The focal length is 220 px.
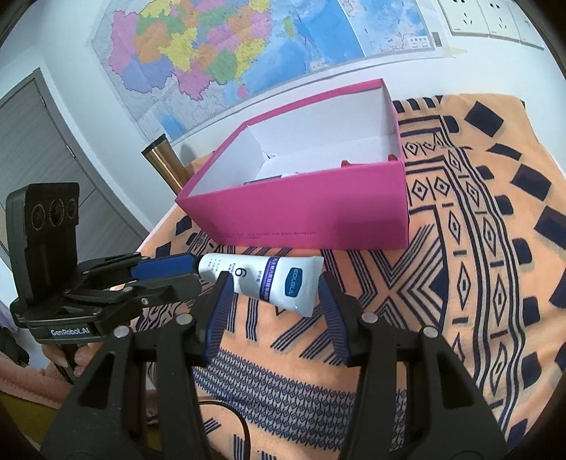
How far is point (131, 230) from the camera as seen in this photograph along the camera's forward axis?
4.015 ft

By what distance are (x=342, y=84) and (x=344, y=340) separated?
0.398 m

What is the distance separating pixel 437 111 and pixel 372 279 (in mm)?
291

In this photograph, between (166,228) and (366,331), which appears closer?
(366,331)

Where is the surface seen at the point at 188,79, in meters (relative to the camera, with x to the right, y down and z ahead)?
(-0.214, -0.355, 0.424)

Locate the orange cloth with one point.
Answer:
(478, 248)

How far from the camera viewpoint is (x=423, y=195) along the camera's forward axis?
0.216 meters

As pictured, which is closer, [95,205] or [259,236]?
[259,236]

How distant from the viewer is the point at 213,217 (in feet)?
0.904

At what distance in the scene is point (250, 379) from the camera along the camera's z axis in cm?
16.2

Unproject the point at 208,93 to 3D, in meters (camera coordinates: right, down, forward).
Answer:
(-0.161, -0.313, 0.441)

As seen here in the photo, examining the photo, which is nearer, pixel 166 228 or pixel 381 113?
pixel 381 113

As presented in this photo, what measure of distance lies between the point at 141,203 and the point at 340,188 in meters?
1.337

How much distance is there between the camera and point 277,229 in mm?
242

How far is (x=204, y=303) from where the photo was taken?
3.30 inches

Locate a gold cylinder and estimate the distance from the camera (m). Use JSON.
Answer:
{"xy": [166, 165], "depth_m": 0.512}

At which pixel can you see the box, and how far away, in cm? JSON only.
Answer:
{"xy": [311, 212], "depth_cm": 19.8}

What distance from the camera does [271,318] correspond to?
0.206m

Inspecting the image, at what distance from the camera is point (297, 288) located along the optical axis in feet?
0.372

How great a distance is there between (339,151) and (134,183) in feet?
3.627
